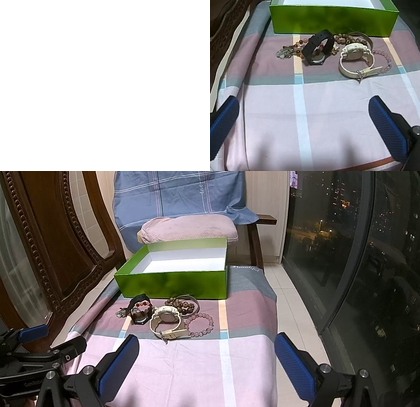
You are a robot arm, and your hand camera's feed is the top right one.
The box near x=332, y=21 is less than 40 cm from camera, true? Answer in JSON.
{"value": true}
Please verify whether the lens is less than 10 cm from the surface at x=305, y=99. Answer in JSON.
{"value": false}
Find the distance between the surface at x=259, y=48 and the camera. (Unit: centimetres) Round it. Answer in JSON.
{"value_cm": 30}
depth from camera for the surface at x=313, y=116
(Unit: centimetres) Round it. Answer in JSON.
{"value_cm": 24}
